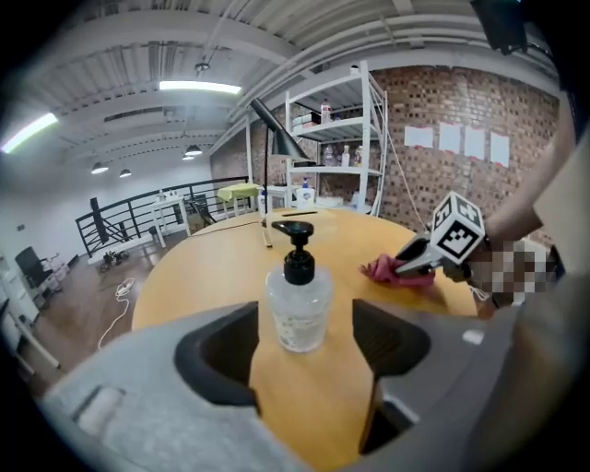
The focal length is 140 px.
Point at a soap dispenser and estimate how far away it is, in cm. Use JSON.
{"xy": [300, 290], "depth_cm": 11.6}
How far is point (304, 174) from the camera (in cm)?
211.4
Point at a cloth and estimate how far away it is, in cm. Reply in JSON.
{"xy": [382, 269], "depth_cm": 27.5}
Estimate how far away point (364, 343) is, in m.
0.068
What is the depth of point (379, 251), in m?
0.376
